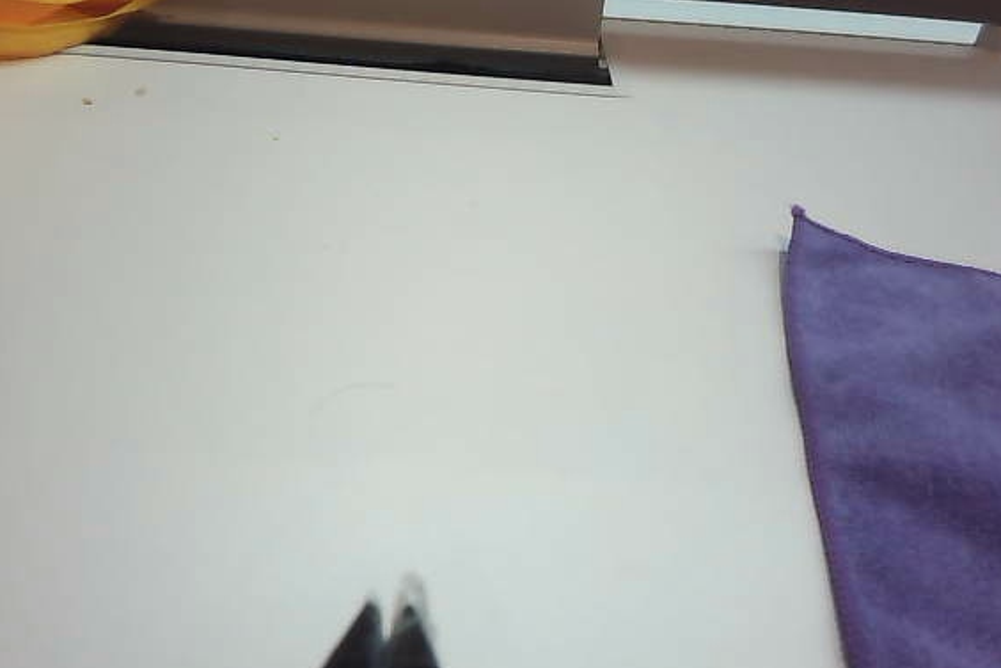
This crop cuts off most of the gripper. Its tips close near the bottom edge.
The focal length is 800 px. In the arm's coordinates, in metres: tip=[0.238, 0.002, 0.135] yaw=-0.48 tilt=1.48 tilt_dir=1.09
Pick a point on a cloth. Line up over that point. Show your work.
Cloth: pixel (902, 341)
Where the gripper would land: below the picture
Gap right in the picture ≈ 0.187 m
Gap up in the picture ≈ 0.212 m
Picture right, in the arm's axes = (cos(yaw), sin(yaw)) = (cos(-0.48), sin(-0.48)) = (0.887, -0.462)
Picture up, in the arm's axes = (-sin(yaw), cos(yaw)) = (0.462, 0.887)
Move = gap right · picture right + gap up · picture up = 0.187 · (0.887, -0.462) + 0.212 · (0.462, 0.887) = (0.264, 0.102) m
Target = tip + move = (0.238, 0.002) + (0.264, 0.102) = (0.502, 0.104) m
Distance to move = √(0.264² + 0.102²) = 0.283 m
Lined up before the move (within 0.02 m)? 0.283 ≥ 0.02, so no
